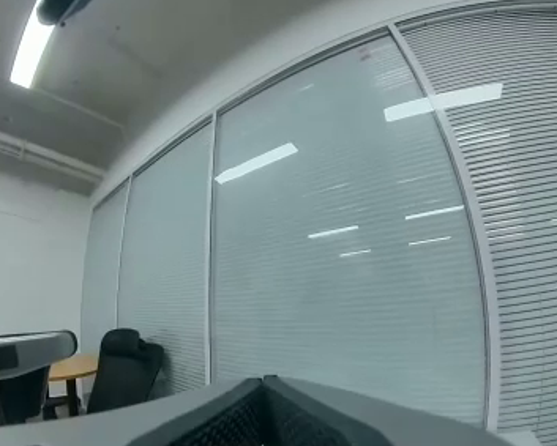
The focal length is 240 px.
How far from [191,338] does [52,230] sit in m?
2.35

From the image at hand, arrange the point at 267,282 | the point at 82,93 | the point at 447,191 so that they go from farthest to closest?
the point at 82,93 > the point at 267,282 > the point at 447,191

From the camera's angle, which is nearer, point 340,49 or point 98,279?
point 340,49

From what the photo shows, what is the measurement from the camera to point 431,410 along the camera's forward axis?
0.51 meters

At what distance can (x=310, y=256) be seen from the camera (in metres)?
0.87

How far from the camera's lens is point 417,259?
0.68 meters

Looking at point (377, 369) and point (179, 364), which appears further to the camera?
point (179, 364)

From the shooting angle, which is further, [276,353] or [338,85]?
[338,85]

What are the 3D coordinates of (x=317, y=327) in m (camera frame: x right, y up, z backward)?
(0.142, -0.357, -0.772)

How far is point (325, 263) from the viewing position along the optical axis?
2.715 ft

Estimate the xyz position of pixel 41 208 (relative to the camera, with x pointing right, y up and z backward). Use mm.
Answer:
(-2628, 270, -1990)

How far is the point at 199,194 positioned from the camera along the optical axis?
1.30 m

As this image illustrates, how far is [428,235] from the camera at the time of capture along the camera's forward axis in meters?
0.68

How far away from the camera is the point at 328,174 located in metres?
0.93

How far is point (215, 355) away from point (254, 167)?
90.3cm

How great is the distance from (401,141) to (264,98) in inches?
30.77

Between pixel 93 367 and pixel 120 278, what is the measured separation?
27.66 inches

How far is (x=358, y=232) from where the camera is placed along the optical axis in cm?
80.3

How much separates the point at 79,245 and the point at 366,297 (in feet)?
9.68

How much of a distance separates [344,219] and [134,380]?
1344mm

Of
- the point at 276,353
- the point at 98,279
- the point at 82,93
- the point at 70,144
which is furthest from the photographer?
the point at 70,144

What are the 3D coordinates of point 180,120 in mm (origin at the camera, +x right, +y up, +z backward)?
(-725, 799, -1700)

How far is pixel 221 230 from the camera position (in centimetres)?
114.2
